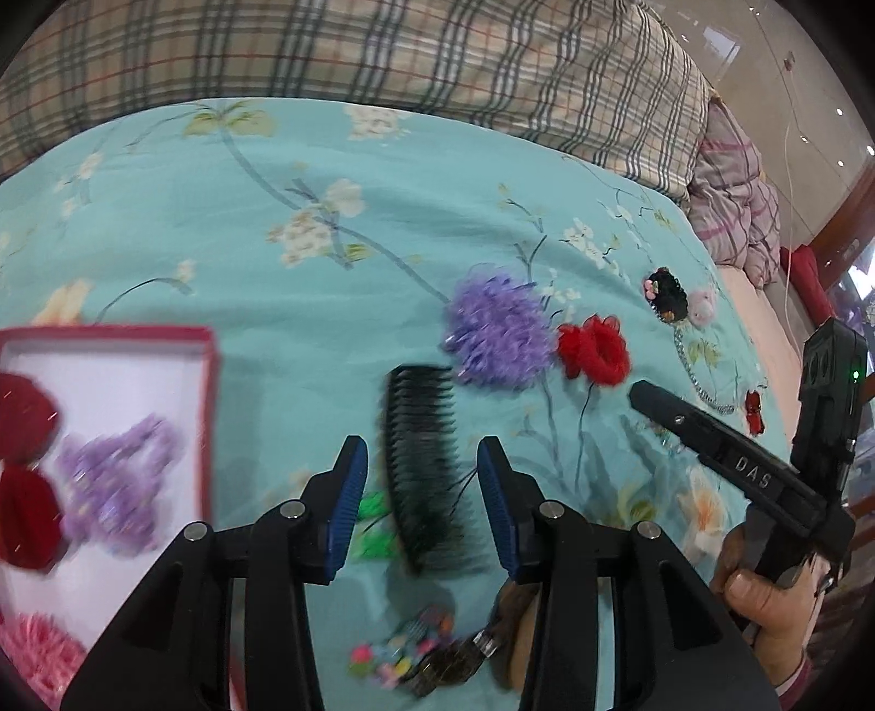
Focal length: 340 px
1. If this photo were flipped top to bottom, which half would the red pom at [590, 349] appear in, right or left?
Right.
2. Nudging the red-rimmed white box at [135, 376] so it sits further from the image's vertical centre line means moving it which way, left or right?
Left.
